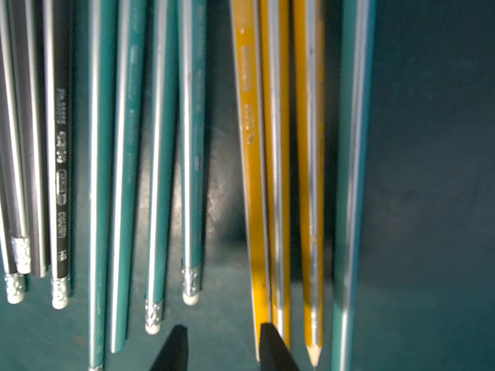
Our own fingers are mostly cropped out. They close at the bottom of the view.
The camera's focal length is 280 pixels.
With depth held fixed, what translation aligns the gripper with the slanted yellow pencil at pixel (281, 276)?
Right: 0.018 m; up: 0.017 m
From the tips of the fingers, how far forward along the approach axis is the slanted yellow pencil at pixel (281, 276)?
~0.015 m
